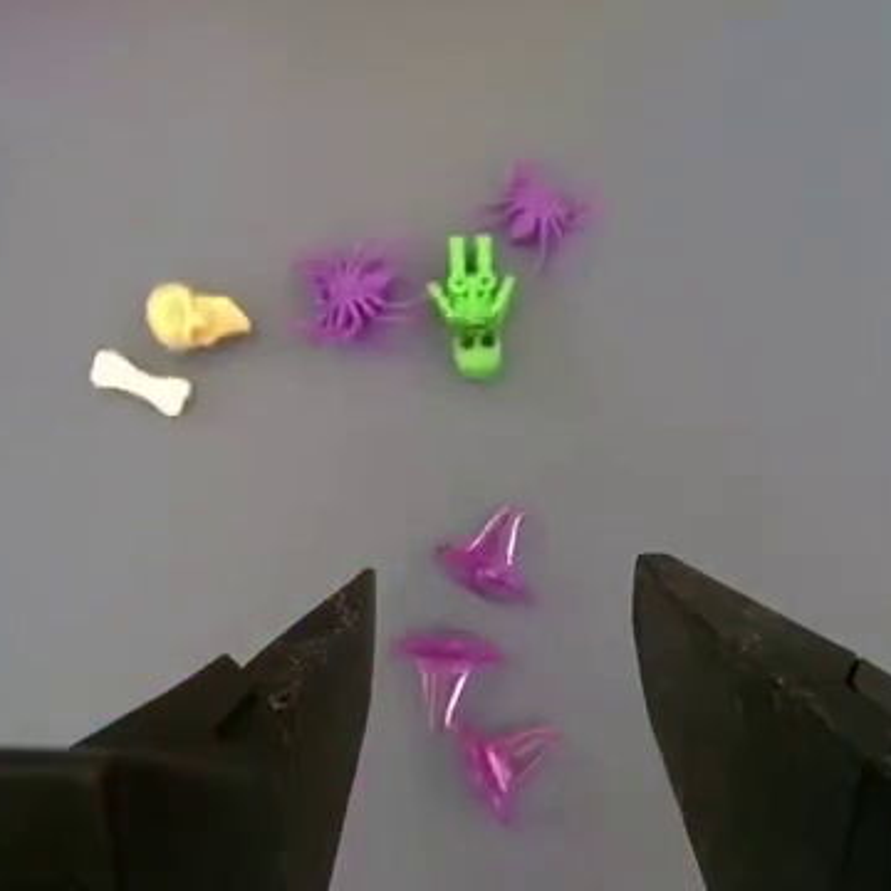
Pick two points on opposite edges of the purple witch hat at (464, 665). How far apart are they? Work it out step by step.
Actual size ≈ 1.9 cm
Edges: (421, 685), (498, 650)
Size in pixels = √((498 - 421)² + (685 - 650)²) = 85 px
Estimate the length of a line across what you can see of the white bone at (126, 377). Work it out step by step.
Actual size ≈ 2.5 cm
Edges: (91, 363), (183, 400)
Size in pixels = √((183 - 91)² + (400 - 363)²) = 99 px
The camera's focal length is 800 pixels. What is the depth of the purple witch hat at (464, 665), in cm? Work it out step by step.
Depth = focal length × actual size / size in pixels = 800 × 1.9 / 85 = 17.9 cm
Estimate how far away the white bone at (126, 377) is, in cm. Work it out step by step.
Depth = focal length × actual size / size in pixels = 800 × 2.5 / 99 = 20.2 cm
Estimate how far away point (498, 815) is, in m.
0.172
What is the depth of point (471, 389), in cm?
19.4
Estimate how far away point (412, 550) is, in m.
0.186
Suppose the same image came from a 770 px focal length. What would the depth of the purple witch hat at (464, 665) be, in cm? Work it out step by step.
Depth = focal length × actual size / size in pixels = 770 × 1.9 / 85 = 17.2 cm
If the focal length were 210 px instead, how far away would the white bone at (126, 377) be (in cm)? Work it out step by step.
Depth = focal length × actual size / size in pixels = 210 × 2.5 / 99 = 5.3 cm
